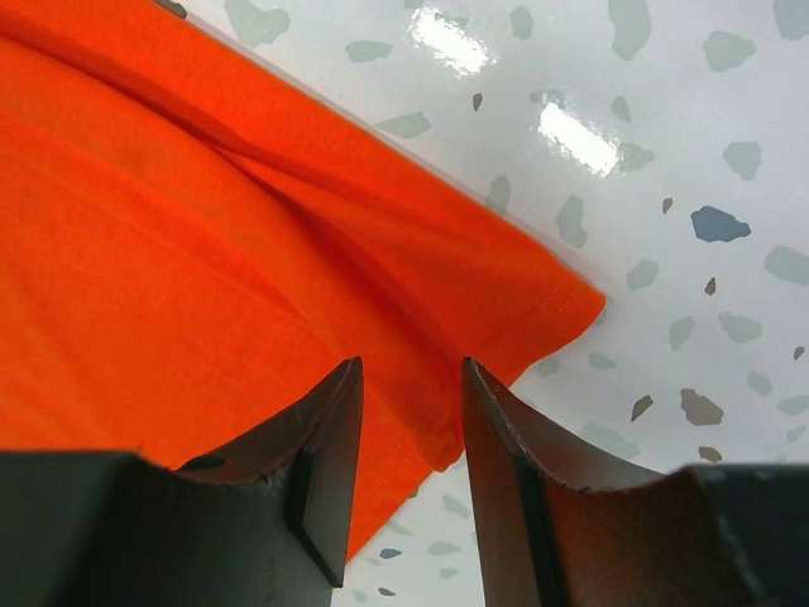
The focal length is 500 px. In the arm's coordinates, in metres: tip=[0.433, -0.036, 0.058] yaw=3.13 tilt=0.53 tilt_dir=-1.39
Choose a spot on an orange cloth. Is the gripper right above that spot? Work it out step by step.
Orange cloth: at (211, 240)
Spot straight below the gripper: (424, 318)
Error right in the image ≈ -0.083 m
Error up in the image ≈ 0.027 m
Image right, in the arm's axes = (cos(yaw), sin(yaw)) = (cos(3.13), sin(3.13)) = (-1.000, 0.012)
Image up, in the arm's axes = (-sin(yaw), cos(yaw)) = (-0.012, -1.000)
Move = error right · image right + error up · image up = -0.083 · (-1.000, 0.012) + 0.027 · (-0.012, -1.000) = (0.083, -0.028) m
New position = tip + move = (0.433, -0.036) + (0.083, -0.028) = (0.516, -0.064) m
Distance to move = √(0.083² + (-0.028)²) = 0.088 m
Lined up (within 0.02 m)? 0.088 ≥ 0.02, so no
